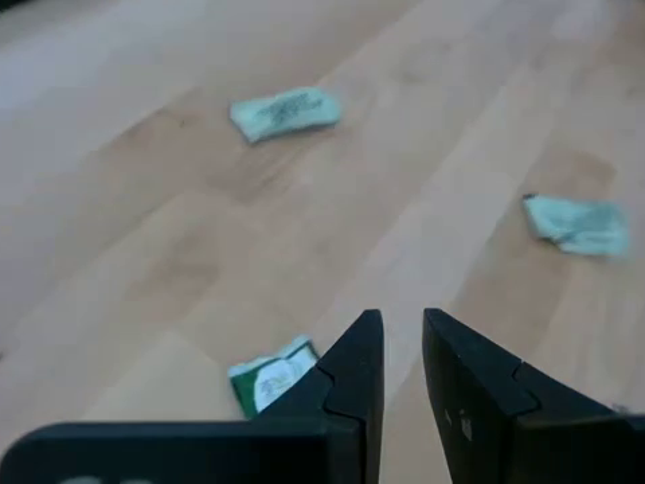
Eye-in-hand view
> In the wrist camera image, what side-to-side and up-down translation aligns the tool tip with the green packet seen at (265, 377) in m?
left by 0.049 metres; down by 0.056 metres
> If we only count the gripper's forward direction, how far is the green packet seen at (265, 377) from the fingertips in m?
about 0.053 metres
